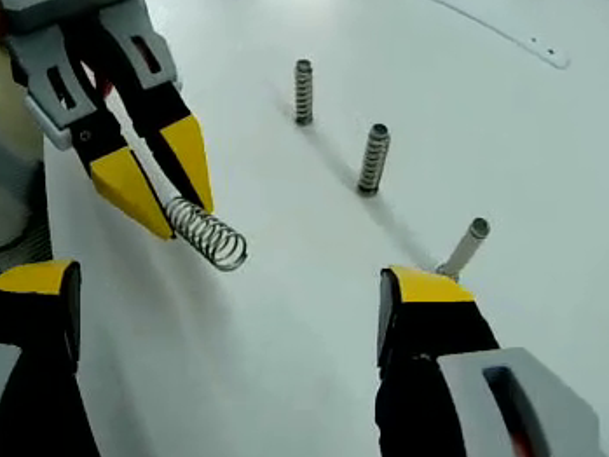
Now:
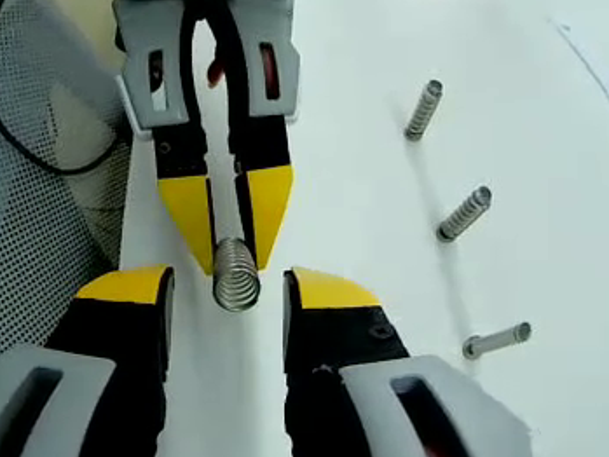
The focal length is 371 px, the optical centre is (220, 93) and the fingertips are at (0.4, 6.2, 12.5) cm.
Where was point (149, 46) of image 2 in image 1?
[45, 65]
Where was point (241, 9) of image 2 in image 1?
[109, 18]
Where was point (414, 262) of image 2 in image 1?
[346, 221]
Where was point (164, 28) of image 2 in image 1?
[53, 50]
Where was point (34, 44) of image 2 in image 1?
out of view
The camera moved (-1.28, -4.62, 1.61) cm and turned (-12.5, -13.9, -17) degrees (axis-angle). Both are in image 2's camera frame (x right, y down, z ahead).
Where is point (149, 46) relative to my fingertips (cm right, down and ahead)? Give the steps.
Match in image 1: (45, 65)
Lens distortion: large, but it has little effect on this depth
Corrected for the turn = (45, 65) rotated by (12.5, 13.9, 17) degrees = (165, -50)
Parallax in y = -50 - 46 = -96 px
Pixels from centre = -50 - 93 = -143 px
Depth = (focal length × move down - pixels from centre × move ahead) / parallax = (371 × (-4.62) - (-143) × 1.61) / (-96) = (-1714.02 - (-230.23)) / (-96) = -1483.79 / (-96) = 15.5 cm
Right of the camera = (x - centre x) × depth / focal length = (149 - 220) × 15.5 / 371 = -3.0 cm
Down from the camera = (y - centre y) × depth / focal length = (46 - 93) × 15.5 / 371 = -2.0 cm
Offset = (right, down, depth) - fingertips = (-3.0, -2.0, 15.5) - (0.4, 6.2, 12.5) = (-3.4, -8.2, 3.0) cm
Between the fingers? no
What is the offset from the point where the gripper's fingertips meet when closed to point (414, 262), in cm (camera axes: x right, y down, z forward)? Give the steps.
Match in image 1: (346, 221)
Lens distortion: too large to triangulate
Estimated depth ≈ 20.6 cm
Right of the camera ≈ 13.1 cm
Down from the camera ≈ 11.3 cm
Offset = (right, down, depth) - fingertips = (13.1, 11.3, 20.6) - (0.4, 6.2, 12.5) = (12.7, 5.1, 8.1) cm
Between the fingers? no
